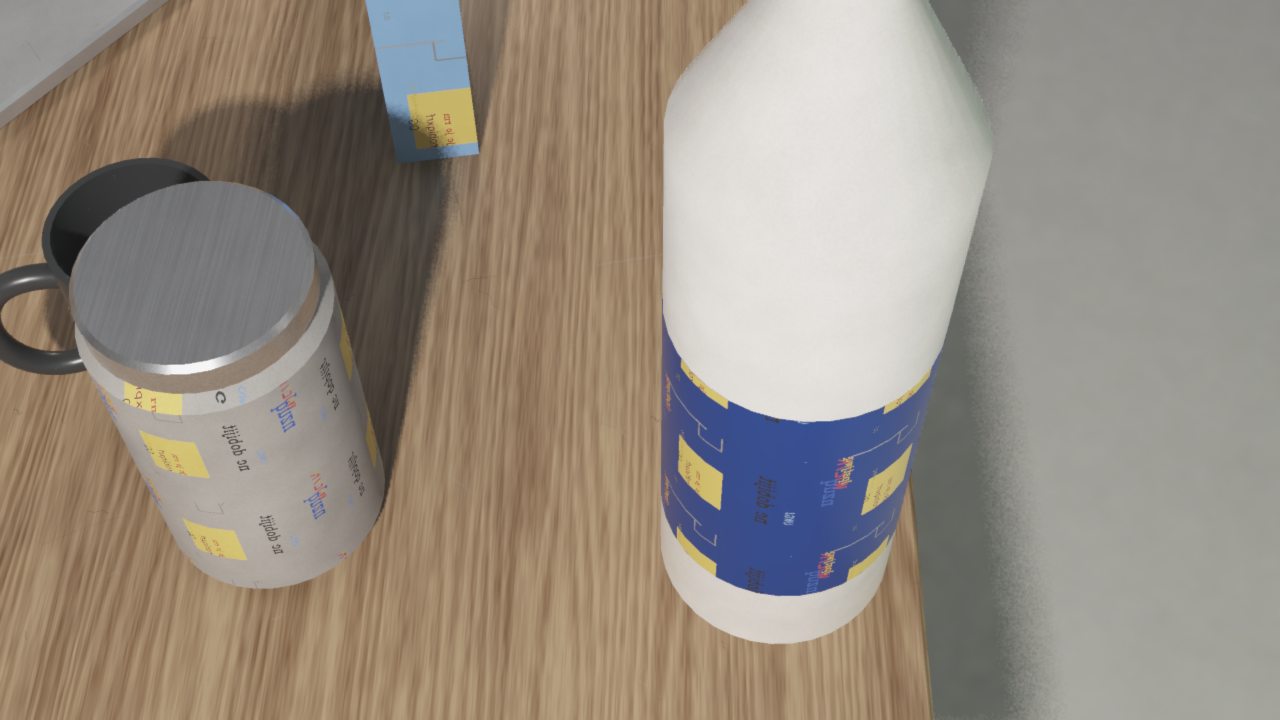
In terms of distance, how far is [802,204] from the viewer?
40.3cm

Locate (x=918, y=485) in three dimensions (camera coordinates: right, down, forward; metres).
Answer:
(0.261, 0.118, 1.516)

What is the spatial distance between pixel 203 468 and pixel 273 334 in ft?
0.206

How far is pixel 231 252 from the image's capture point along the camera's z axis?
0.518 meters

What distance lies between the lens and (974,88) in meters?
0.426

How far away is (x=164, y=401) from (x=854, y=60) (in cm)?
24.9

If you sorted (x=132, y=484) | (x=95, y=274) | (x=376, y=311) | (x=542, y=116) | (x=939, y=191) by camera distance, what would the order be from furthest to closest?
(x=542, y=116)
(x=376, y=311)
(x=132, y=484)
(x=95, y=274)
(x=939, y=191)

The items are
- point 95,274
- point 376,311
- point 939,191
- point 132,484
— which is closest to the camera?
point 939,191

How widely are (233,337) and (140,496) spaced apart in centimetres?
16.7

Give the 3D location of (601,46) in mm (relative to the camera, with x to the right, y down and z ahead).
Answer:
(-18, -151, 776)

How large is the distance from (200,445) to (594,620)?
16.6 cm

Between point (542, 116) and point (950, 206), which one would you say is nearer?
point (950, 206)

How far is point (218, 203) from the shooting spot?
0.530m

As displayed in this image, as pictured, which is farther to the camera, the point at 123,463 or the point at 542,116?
the point at 542,116

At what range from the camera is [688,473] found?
0.532 meters

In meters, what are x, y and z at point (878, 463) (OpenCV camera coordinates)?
(0.075, 0.032, 0.505)

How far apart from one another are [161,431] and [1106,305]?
1.280m

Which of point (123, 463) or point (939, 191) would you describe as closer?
point (939, 191)

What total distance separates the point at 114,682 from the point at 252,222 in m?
0.189

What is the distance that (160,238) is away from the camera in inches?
20.54

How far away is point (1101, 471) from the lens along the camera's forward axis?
152.3cm

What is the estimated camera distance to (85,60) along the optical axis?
0.768 m

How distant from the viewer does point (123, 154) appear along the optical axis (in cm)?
73.9
